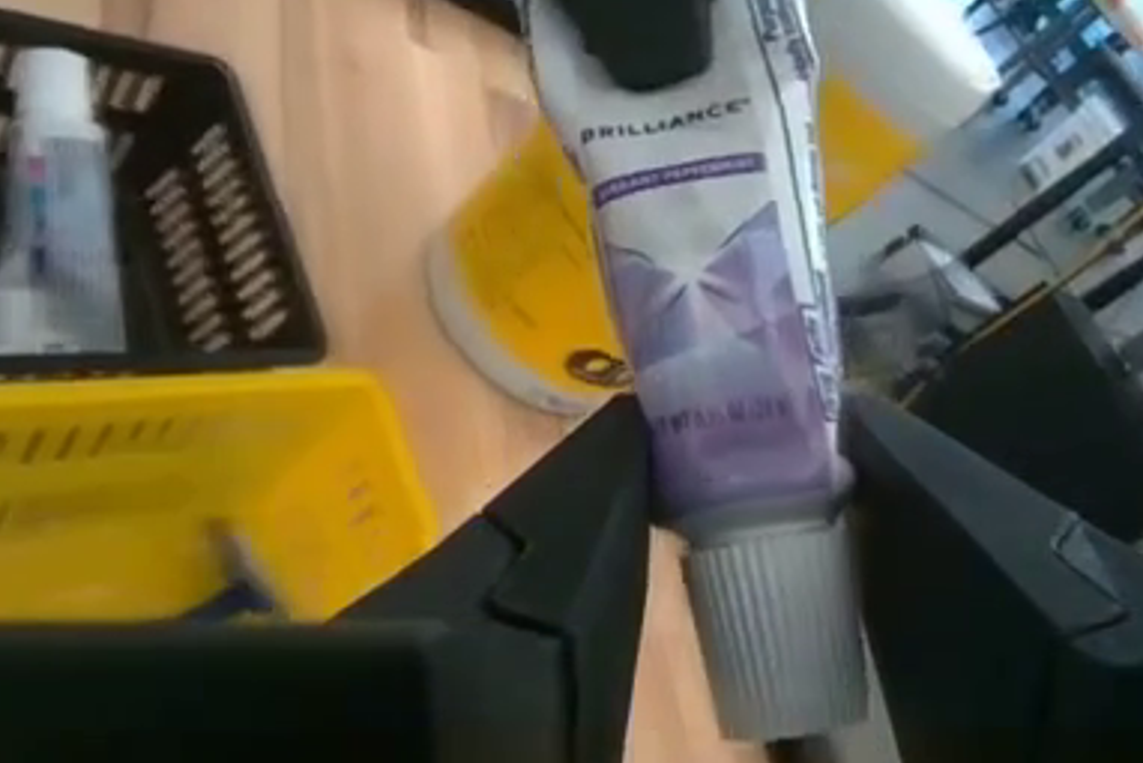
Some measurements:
If you cropped inward from the left edge of this photo, which would be cut off first, the white cap at <773, 578> or the small tube at <55, 300>?
the small tube
Reading the image line by line, starting at the top like a page of text, which of the small tube at <55, 300> or the white-and-purple toothpaste tube at <692, 154> comes later?
the small tube
Explaining to a person looking back at the camera: is the white-and-purple toothpaste tube at <692, 154> on their left or right relative to the small tube at <55, 300>?
left
Would turning the camera to the right make the white cap at <773, 578> drift toward the edge of the frame?
no
